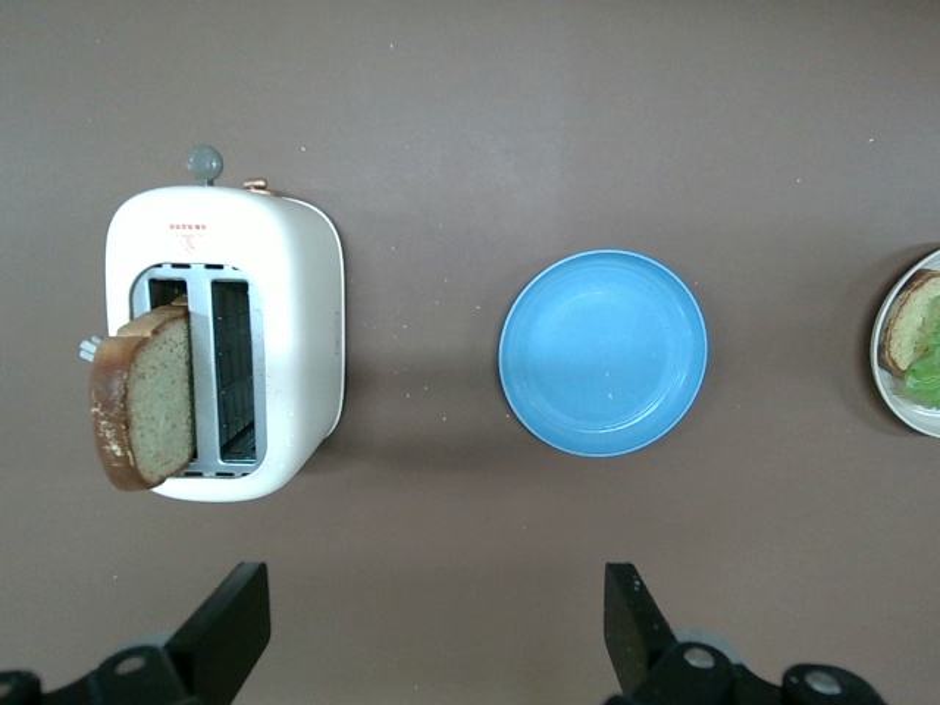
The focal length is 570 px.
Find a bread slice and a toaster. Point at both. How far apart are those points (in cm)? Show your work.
Bread slice: pixel (141, 367), depth ≈ 33.2 cm
Toaster: pixel (253, 256), depth ≈ 37.8 cm
Difference in the image plane ≈ 8.8 cm
Depth difference = 37.8 - 33.2 = 4.6 cm
Total distance = √(difference in the image plane² + depth difference²) = √(8.8² + 4.6²) = 9.9 cm
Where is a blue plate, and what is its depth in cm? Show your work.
Position in the image: (605, 338)
Edge pixels: (603, 250), (603, 456)
Apparent size = 456 - 250 = 206 px
Physical size ≈ 19.9 cm
Distance from the camera = focal length · physical size / apparent size = 570 · 19.9 / 206 = 55.1 cm
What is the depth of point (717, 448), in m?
0.582
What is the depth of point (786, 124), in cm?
52.6
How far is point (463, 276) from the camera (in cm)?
54.4
